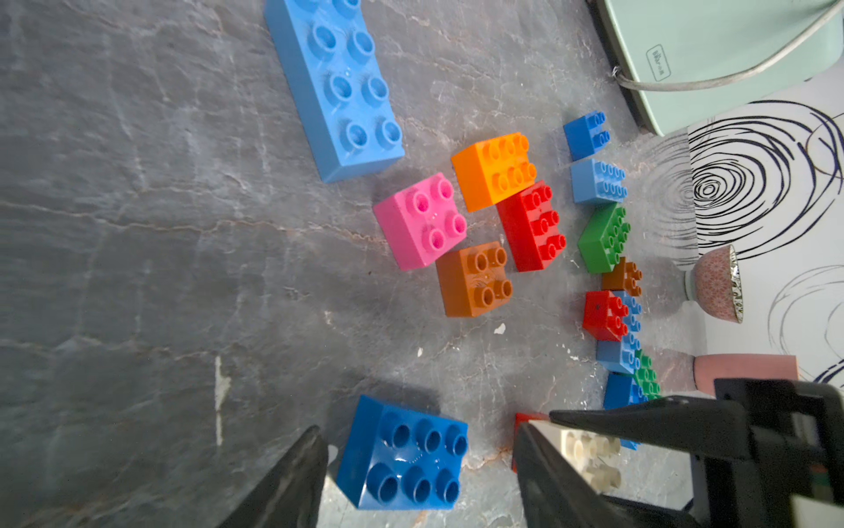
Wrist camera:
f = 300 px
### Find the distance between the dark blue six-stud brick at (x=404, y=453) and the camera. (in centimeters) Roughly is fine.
11

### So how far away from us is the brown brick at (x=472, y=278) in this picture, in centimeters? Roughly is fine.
14

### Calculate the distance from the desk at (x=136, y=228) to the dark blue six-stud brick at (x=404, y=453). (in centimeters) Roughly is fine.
11

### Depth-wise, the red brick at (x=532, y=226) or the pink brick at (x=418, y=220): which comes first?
pink brick

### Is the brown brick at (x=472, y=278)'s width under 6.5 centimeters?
yes

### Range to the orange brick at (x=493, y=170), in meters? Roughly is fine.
0.16

